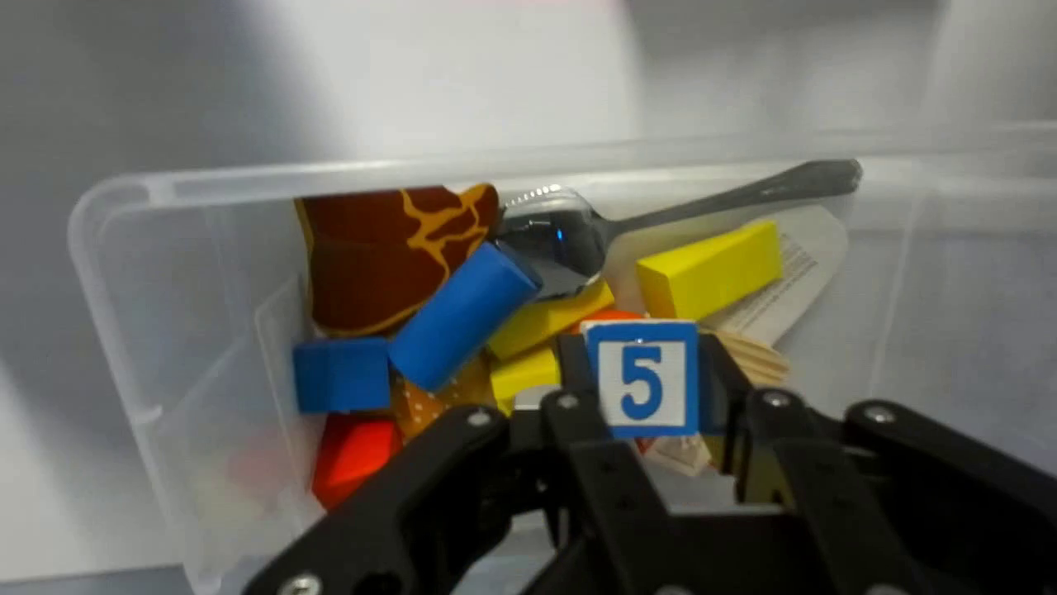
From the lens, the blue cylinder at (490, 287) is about 22.9 centimeters away.
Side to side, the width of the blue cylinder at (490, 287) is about 2.6 centimeters.
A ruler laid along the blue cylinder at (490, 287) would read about 6.0 centimeters.
